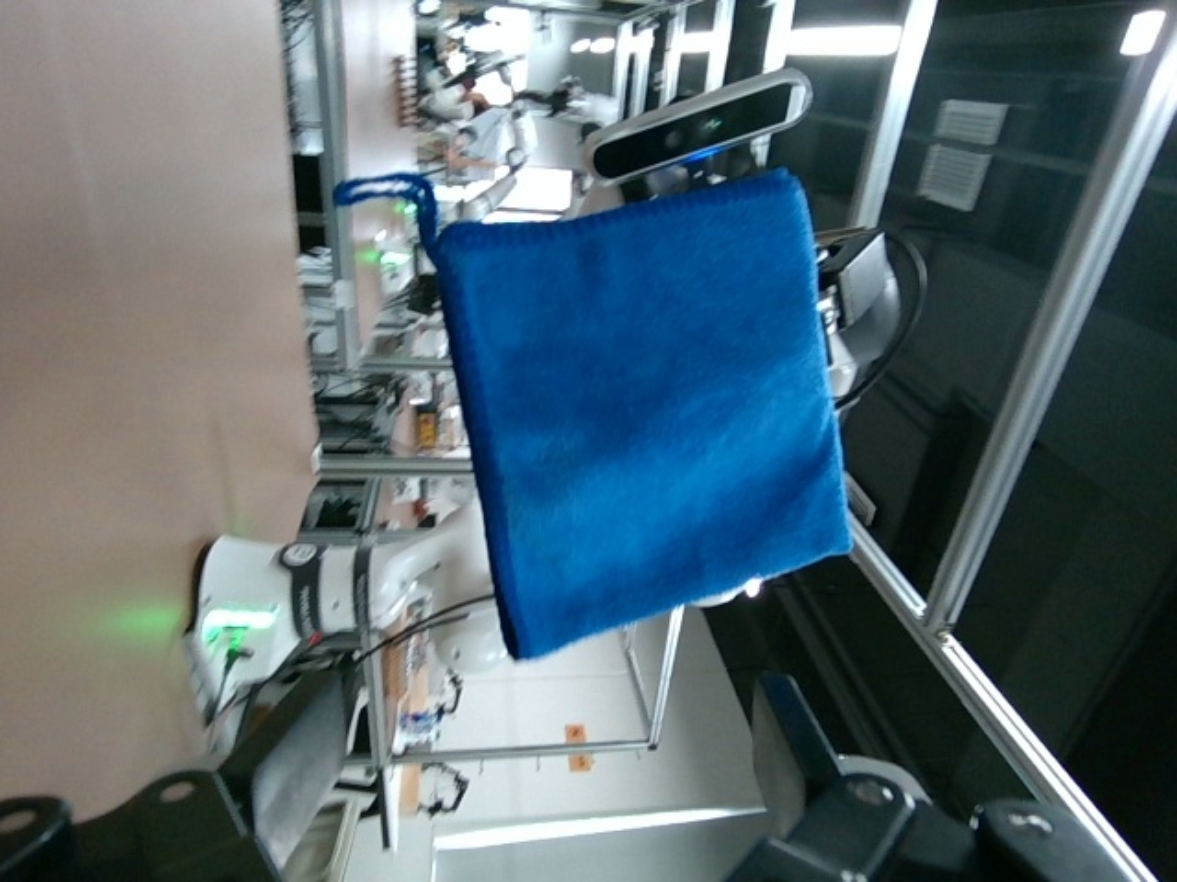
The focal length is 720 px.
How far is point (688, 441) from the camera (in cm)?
25.3
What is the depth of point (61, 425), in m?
0.589
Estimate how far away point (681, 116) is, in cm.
33.8
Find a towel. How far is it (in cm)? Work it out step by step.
Position in the image: (639, 344)
Edges: (612, 211), (692, 599)
Size in the image = √((692 − 612)² + (599 − 211)²) = 396 px
True size ≈ 14.5 cm
Distance from the camera = focal length × true size ÷ size in the image = 720 × 14.5 ÷ 396 = 26.4 cm
